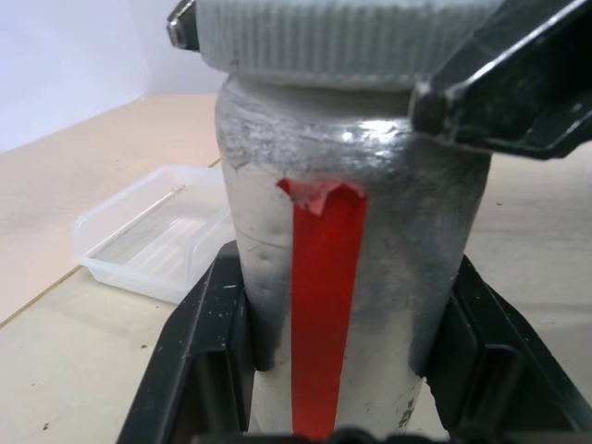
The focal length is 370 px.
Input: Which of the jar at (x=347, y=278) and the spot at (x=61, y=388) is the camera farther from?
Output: The spot at (x=61, y=388).
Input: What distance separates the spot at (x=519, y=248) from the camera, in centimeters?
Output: 23.0 centimeters.
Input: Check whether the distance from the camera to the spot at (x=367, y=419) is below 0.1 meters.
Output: Yes.
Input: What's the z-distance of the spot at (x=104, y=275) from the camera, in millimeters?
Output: 246 millimeters.
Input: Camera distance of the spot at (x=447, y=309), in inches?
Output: 2.7 inches.
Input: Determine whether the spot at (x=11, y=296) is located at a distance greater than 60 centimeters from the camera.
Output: No.
